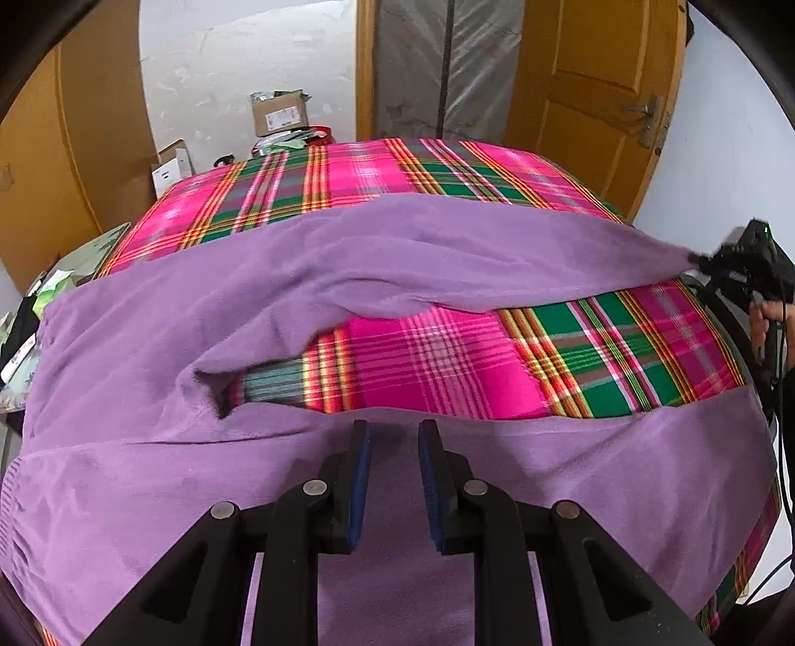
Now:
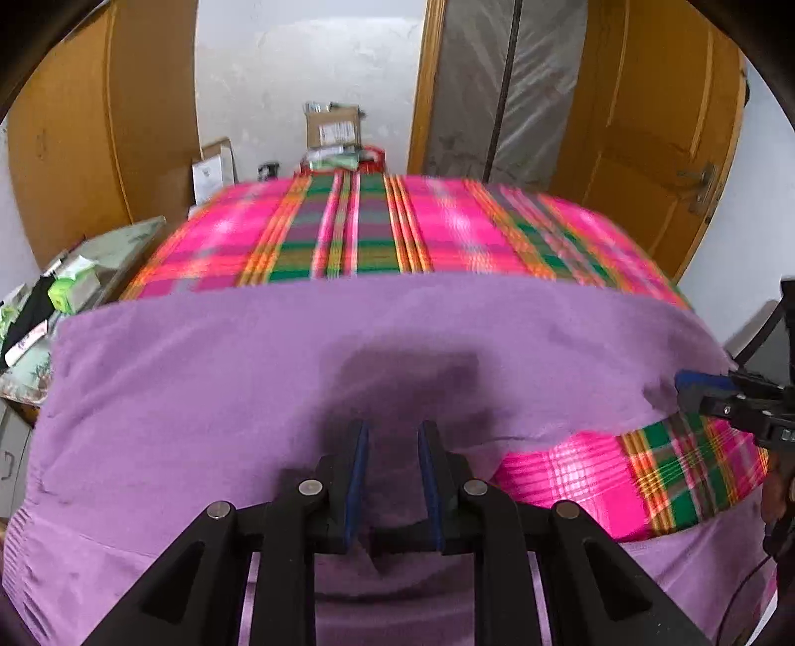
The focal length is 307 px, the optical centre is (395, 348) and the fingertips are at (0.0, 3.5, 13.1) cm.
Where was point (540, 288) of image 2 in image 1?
[414, 202]
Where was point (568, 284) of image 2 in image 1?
[460, 201]
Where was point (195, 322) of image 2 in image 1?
[142, 282]
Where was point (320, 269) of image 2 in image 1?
[239, 227]
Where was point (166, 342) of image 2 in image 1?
[121, 300]
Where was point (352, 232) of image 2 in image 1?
[270, 196]
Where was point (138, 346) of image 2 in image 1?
[102, 307]
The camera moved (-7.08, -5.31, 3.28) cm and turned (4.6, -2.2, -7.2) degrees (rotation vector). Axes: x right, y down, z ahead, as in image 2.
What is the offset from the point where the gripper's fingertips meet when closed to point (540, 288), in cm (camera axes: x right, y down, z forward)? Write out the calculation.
In image 1: (414, 202)
Lens distortion: too large to triangulate
Depth ≈ 23.4 cm
Right of the camera ≈ 12.3 cm
Down from the camera ≈ -5.0 cm
Offset = (right, down, depth) - fingertips = (12.3, -5.0, 23.4) - (0.0, 3.5, 13.1) = (12.3, -8.5, 10.3) cm
Between the fingers? no
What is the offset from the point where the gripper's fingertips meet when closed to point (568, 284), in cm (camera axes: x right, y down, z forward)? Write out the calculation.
In image 1: (460, 201)
Lens distortion: too large to triangulate
Depth ≈ 25.0 cm
Right of the camera ≈ 16.3 cm
Down from the camera ≈ -6.0 cm
Offset = (right, down, depth) - fingertips = (16.3, -6.0, 25.0) - (0.0, 3.5, 13.1) = (16.3, -9.5, 11.9) cm
Between the fingers? no
